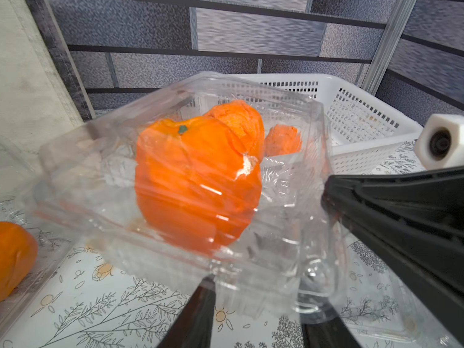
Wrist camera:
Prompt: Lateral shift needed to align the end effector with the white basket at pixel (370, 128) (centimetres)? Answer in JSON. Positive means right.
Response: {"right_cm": 23.4}

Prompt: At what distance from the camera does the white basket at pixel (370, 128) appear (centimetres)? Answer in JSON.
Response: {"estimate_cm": 41.5}

